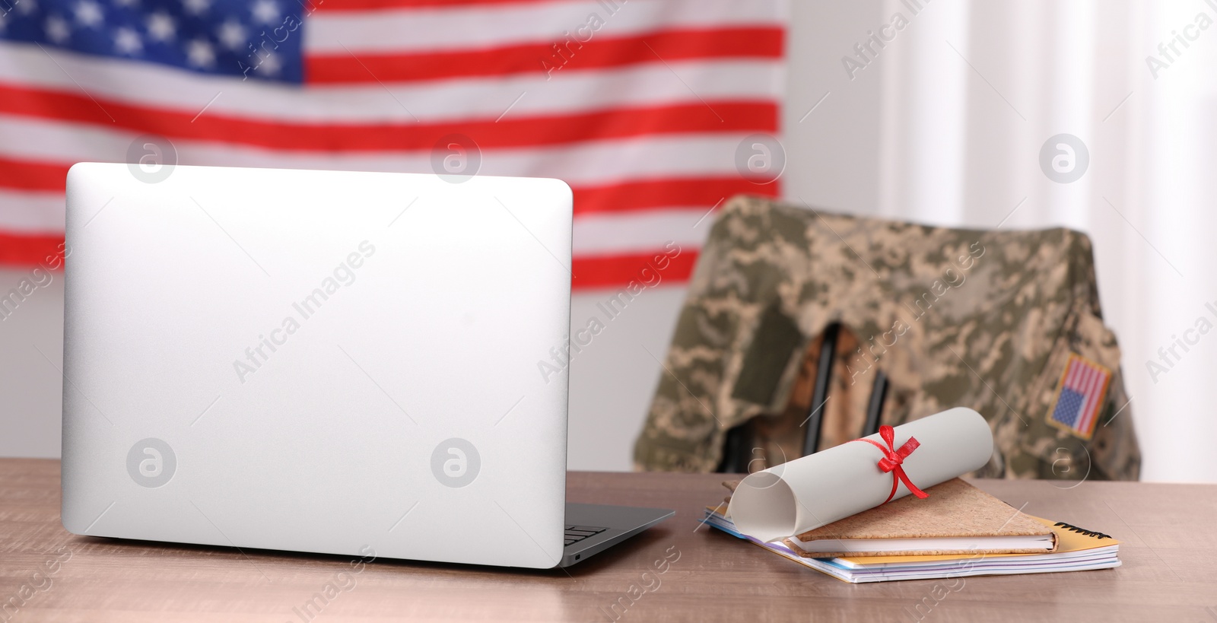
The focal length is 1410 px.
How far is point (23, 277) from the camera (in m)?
2.020
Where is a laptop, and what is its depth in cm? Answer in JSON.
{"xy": [325, 363], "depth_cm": 81.0}
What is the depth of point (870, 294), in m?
1.517
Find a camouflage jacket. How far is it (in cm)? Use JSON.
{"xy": [894, 328], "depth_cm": 150.2}
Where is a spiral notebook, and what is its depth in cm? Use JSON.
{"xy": [930, 541], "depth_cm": 81.6}
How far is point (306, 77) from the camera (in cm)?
209.8
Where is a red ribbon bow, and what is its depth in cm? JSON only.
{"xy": [896, 460], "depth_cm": 83.9}
